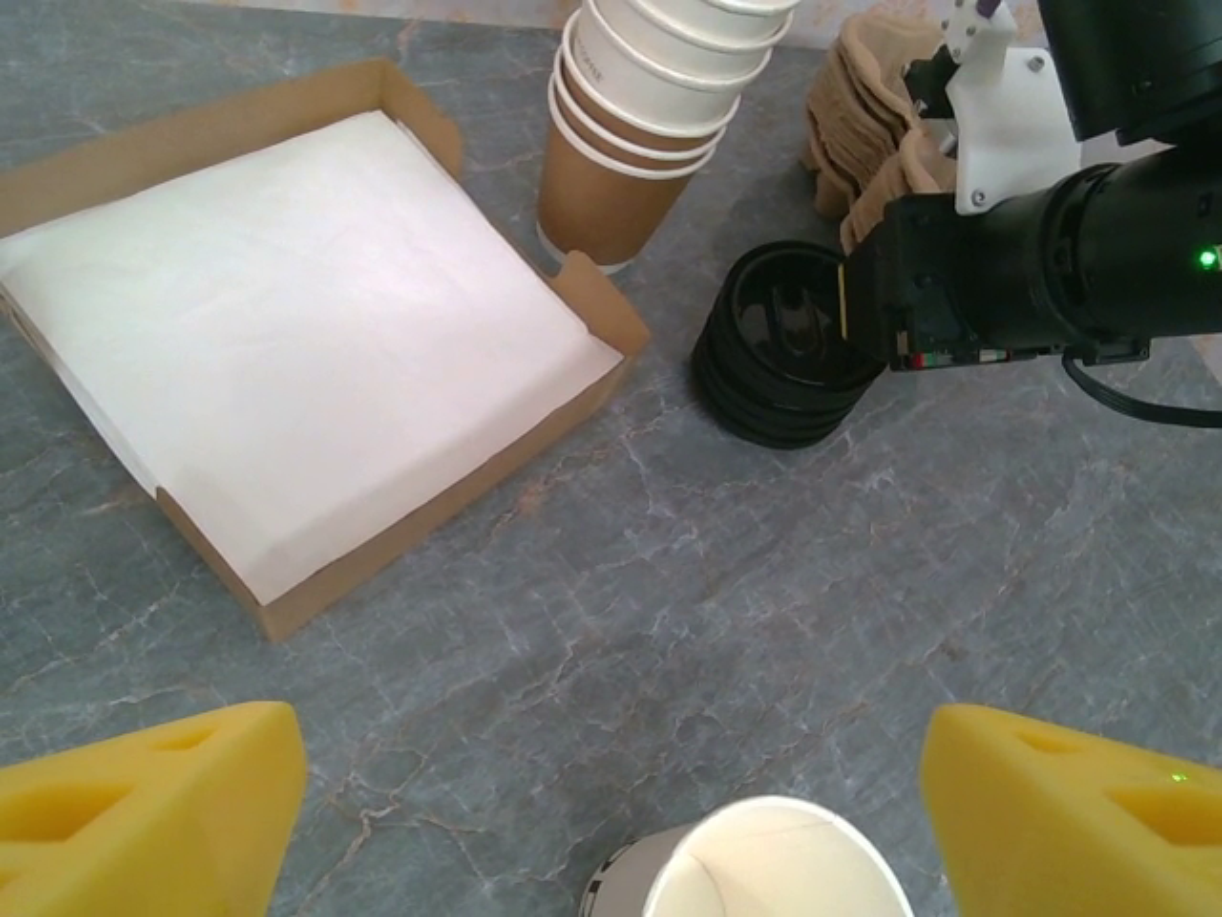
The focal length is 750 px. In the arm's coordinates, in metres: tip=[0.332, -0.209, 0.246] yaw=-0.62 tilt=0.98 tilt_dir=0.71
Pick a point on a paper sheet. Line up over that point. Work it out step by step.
Paper sheet: at (294, 333)
Going straight down, the gripper lands at: (418, 817)
Error right in the picture ≈ -0.078 m
Error up in the picture ≈ 0.191 m
Picture right, in the arm's axes = (cos(yaw), sin(yaw)) = (cos(-0.62), sin(-0.62)) = (0.814, -0.581)
Picture up, in the arm's axes = (-sin(yaw), cos(yaw)) = (0.581, 0.814)
Move = error right × picture right + error up × picture up = -0.078 × (0.814, -0.581) + 0.191 × (0.581, 0.814) = (0.047, 0.201) m
Goal = tip + move = (0.332, -0.209) + (0.047, 0.201) = (0.379, -0.008) m
Distance to move = √(0.047² + 0.201²) = 0.206 m
Lined up already (within 0.02 m)? 0.206 ≥ 0.02, so no
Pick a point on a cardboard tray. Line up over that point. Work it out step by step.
Cardboard tray: at (96, 172)
Going straight down, the gripper lands at: (418, 817)
Error right in the picture ≈ -0.169 m
Error up in the picture ≈ 0.247 m
Picture right, in the arm's axes = (cos(yaw), sin(yaw)) = (cos(-0.62), sin(-0.62)) = (0.814, -0.581)
Picture up, in the arm's axes = (-sin(yaw), cos(yaw)) = (0.581, 0.814)
Move = error right × picture right + error up × picture up = -0.169 × (0.814, -0.581) + 0.247 × (0.581, 0.814) = (0.006, 0.299) m
Goal = tip + move = (0.332, -0.209) + (0.006, 0.299) = (0.338, 0.090) m
Distance to move = √(0.006² + 0.299²) = 0.299 m
Lined up already (within 0.02 m)? 0.299 ≥ 0.02, so no
